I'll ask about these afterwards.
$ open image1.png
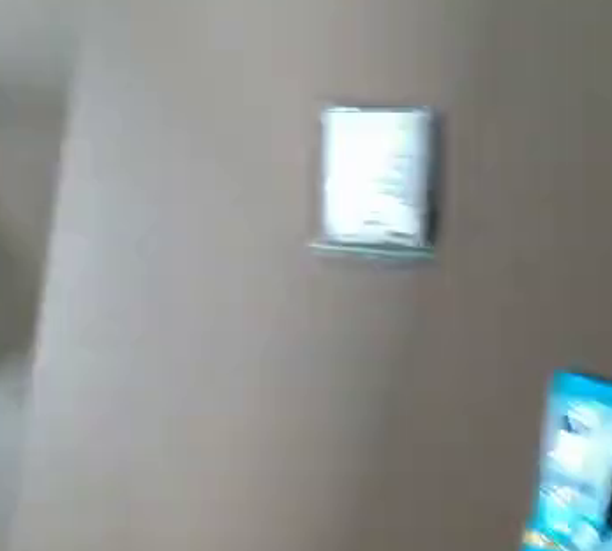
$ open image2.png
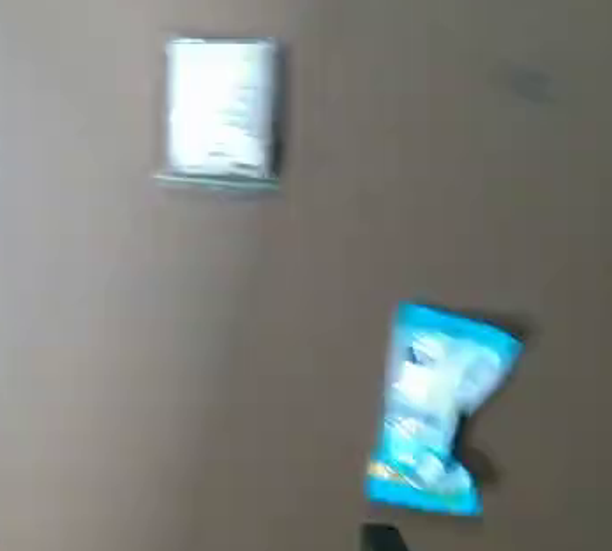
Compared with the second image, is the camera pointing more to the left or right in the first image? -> left
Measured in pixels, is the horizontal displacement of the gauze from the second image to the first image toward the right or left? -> right
